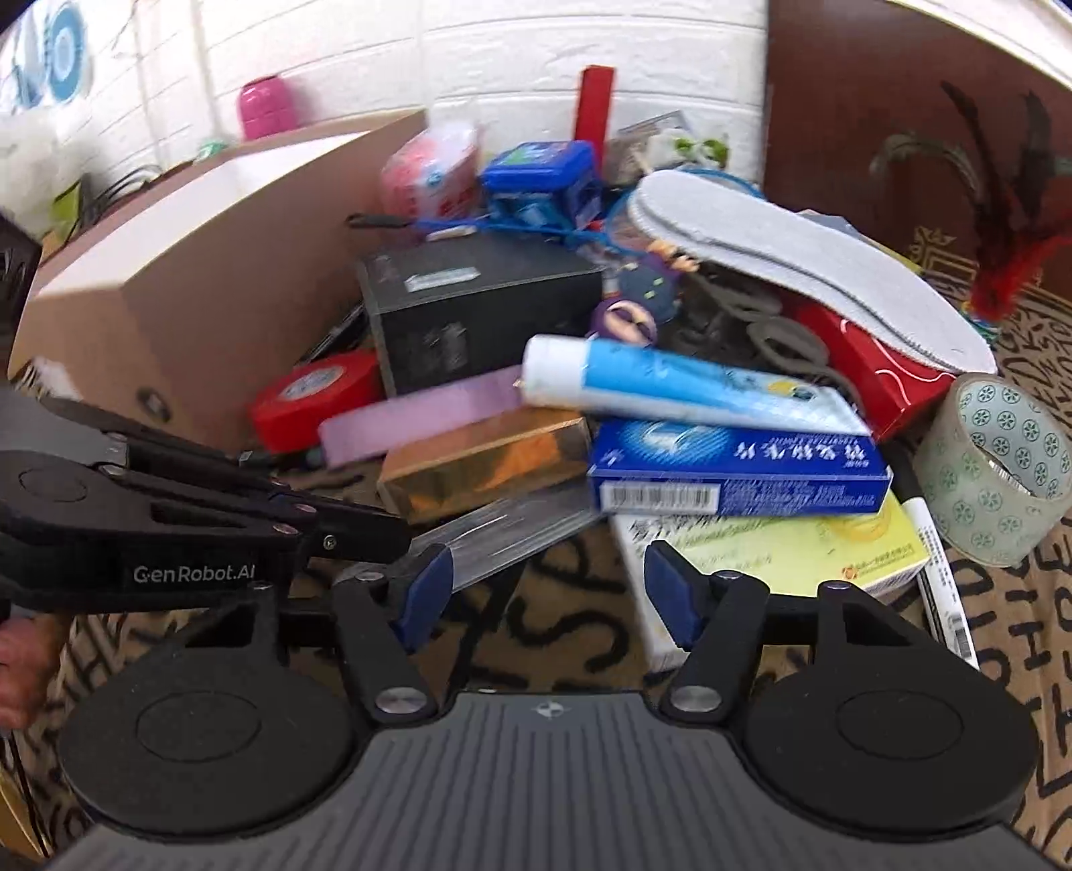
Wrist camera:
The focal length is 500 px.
Is the yellow-green box near column 791, row 550 nearer the camera than the brown cardboard box near column 202, row 295, or is it the reverse? Answer: the yellow-green box
How far is the gold box near column 483, row 463 located from the toothpaste tube near column 671, row 389? Answer: 7.4 cm
Does the gold box near column 483, row 463 fit in 2 cm of space side to side? (Y/N) Answer: N
Determine the distance from the blue box near column 738, row 463 to the brown cardboard box near column 202, row 295. Answer: 24.2 cm
